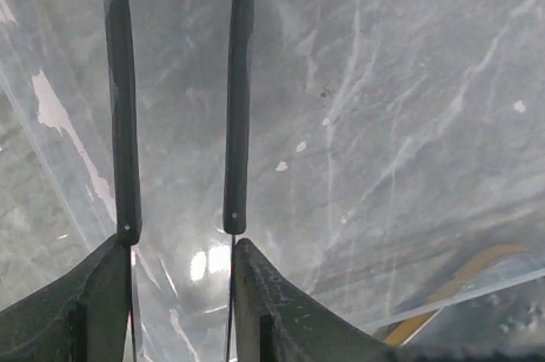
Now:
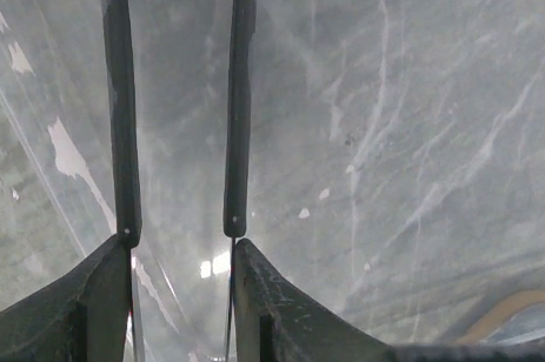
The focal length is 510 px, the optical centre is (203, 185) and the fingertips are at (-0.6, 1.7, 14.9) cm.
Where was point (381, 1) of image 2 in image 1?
out of view
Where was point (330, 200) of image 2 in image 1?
[307, 153]
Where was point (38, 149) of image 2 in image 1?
[22, 101]
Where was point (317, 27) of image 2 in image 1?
out of view
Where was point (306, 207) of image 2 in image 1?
[284, 160]
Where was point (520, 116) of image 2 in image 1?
[490, 70]
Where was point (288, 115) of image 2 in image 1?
[266, 68]
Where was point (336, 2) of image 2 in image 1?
out of view
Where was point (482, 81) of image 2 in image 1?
[452, 35]
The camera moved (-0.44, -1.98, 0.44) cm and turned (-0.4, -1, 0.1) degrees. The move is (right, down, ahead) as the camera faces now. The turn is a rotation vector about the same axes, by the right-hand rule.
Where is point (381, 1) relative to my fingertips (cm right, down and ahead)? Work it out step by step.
Match in image 1: out of view, so can't triangulate
Depth ≈ 16.8 cm
Right of the camera = (x − centre x) × depth ÷ focal length = (381 − 203) × 16.8 ÷ 510 = 5.9 cm
Down from the camera = (y − centre y) × depth ÷ focal length = (1 − 185) × 16.8 ÷ 510 = -6.1 cm
Offset = (right, down, depth) − fingertips = (5.9, -6.1, 16.8) − (-0.6, 1.7, 14.9) = (6.5, -7.8, 1.9) cm
Between the fingers? no
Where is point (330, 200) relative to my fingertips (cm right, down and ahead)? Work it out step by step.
Match in image 1: (307, 153)
Lens distortion: small
Without the rotation = (307, 153) rotated by (0.4, 1, -0.1) degrees = (316, 149)
Parallax in y = 149 − 200 = -51 px
Pixels from centre = 149 − 185 = -36 px
Depth = (focal length × move down − pixels from centre × move ahead) ÷ parallax = (510 × (-1.98) − (-36) × 0.44) ÷ (-51) = (-1009.8 − (-15.84)) ÷ (-51) = -993.96 ÷ (-51) = 19.5 cm
Right of the camera = (x − centre x) × depth ÷ focal length = (330 − 203) × 19.5 ÷ 510 = 4.9 cm
Down from the camera = (y − centre y) × depth ÷ focal length = (200 − 185) × 19.5 ÷ 510 = 0.6 cm
Offset = (right, down, depth) − fingertips = (4.9, 0.6, 19.5) − (-0.6, 1.7, 14.9) = (5.5, -1.1, 4.6) cm
Between the fingers? no
